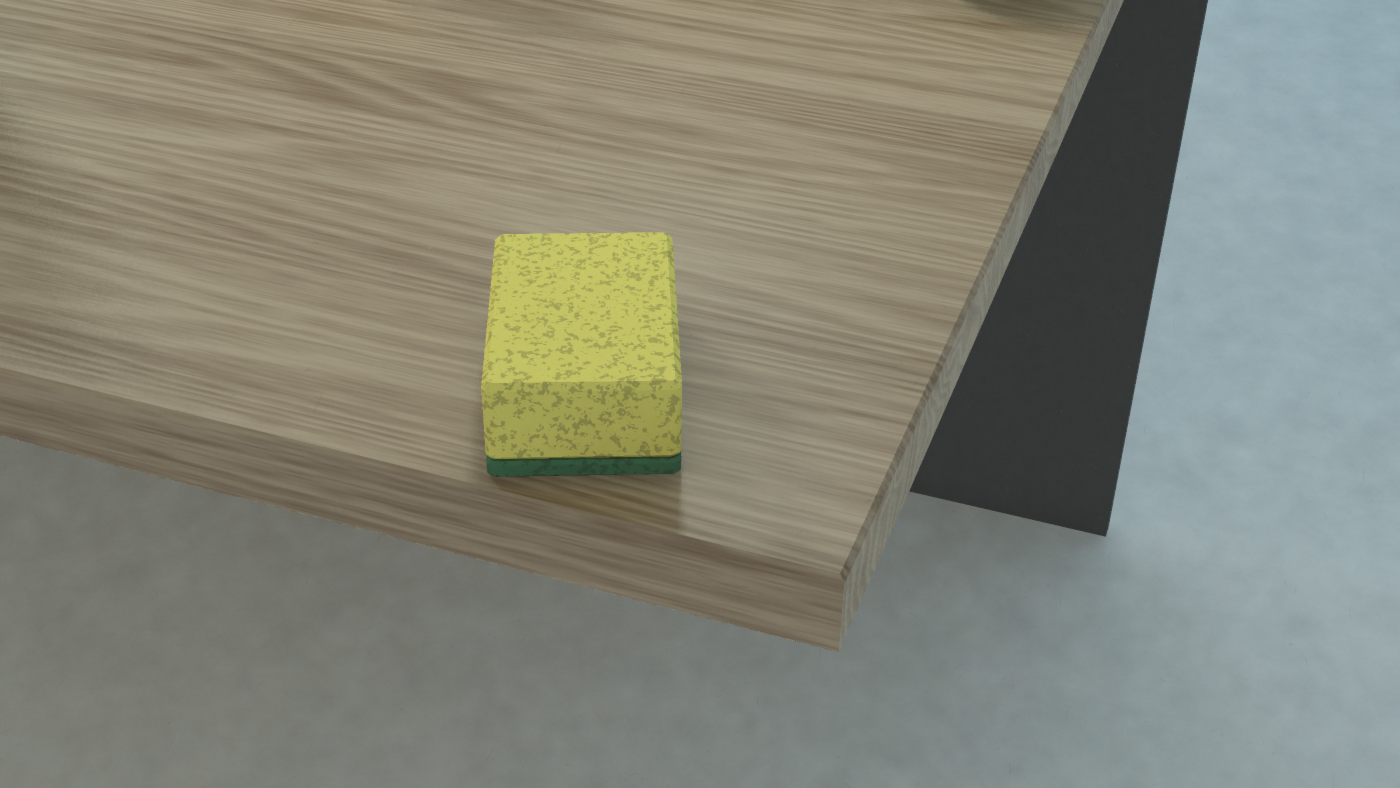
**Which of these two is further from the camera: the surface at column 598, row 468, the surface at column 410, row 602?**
The surface at column 410, row 602

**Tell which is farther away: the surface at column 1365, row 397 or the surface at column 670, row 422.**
The surface at column 1365, row 397

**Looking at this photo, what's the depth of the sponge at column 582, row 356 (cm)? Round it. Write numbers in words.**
Fifty-four centimetres

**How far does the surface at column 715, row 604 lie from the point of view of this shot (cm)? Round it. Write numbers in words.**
Fifty-three centimetres

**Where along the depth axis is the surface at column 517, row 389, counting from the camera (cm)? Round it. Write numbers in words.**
Fifty-two centimetres

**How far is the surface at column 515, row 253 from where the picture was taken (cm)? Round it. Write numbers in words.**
Fifty-eight centimetres

